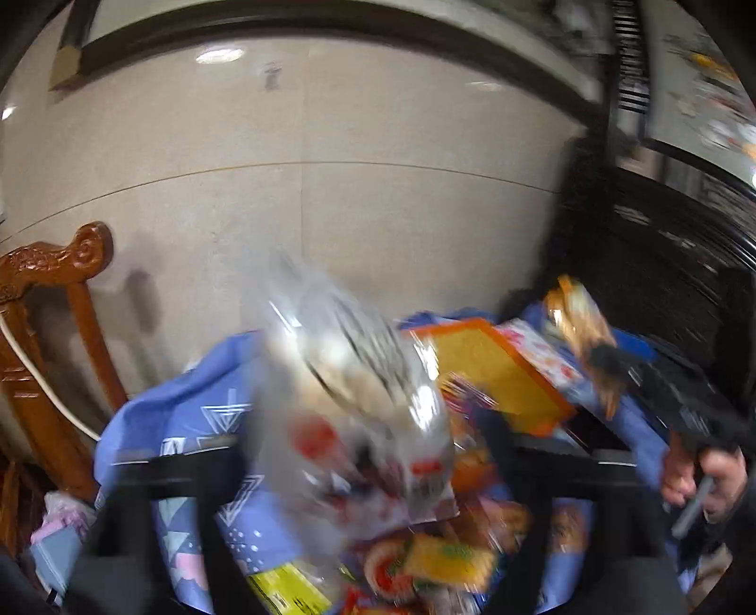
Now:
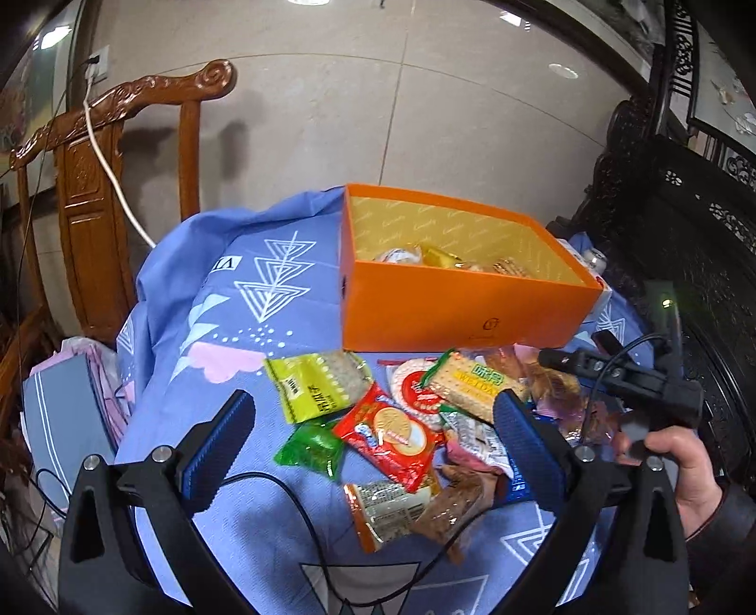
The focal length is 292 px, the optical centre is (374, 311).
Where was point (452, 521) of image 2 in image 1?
out of view
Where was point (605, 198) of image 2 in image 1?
[559, 254]
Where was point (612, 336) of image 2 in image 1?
[584, 410]
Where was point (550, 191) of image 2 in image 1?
[497, 260]
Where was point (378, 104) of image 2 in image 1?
[285, 221]
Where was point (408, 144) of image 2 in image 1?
[329, 260]
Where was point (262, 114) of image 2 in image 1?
[160, 258]
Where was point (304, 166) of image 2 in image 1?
[220, 308]
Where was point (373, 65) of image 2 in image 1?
[269, 173]
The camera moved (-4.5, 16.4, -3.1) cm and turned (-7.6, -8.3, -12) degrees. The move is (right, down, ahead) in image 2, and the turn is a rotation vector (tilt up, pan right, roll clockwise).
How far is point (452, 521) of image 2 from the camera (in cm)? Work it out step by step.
Match in image 1: out of view, so can't triangulate
Depth ~ 16.5 cm
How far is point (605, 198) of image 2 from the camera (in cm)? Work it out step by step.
Match in image 1: (559, 254)
Lens distortion: too large to triangulate
Depth ~ 46.7 cm
